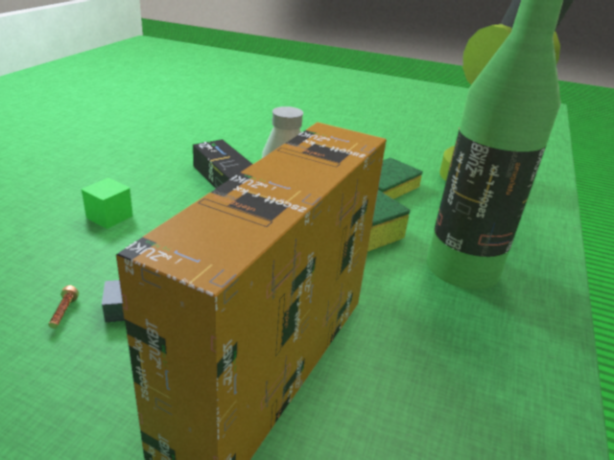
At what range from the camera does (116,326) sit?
17.55 inches

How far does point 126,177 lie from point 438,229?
0.405 metres

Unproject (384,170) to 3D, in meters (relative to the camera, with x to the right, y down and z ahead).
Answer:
(0.102, -0.080, 0.701)

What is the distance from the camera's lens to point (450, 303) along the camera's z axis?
51.3 centimetres

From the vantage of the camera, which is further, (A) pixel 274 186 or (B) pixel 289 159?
(B) pixel 289 159

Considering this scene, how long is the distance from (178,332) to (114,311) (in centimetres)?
21.2

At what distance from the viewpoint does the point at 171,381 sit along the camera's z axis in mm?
284

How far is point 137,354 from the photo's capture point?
0.287m

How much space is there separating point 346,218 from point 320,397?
5.47 inches

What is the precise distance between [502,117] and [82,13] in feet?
3.473

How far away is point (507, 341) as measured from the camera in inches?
18.67

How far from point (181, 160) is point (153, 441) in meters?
0.479

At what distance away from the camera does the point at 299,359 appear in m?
0.382

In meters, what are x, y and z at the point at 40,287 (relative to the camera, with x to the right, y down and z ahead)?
(-0.251, 0.054, 0.480)

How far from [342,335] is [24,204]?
1.347ft

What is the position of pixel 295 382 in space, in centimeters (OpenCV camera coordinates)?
(-0.9, 11.4, 39.0)

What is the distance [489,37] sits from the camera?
63.4 centimetres

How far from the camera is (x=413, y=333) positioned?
1.550 feet

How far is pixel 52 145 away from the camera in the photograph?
0.747 metres
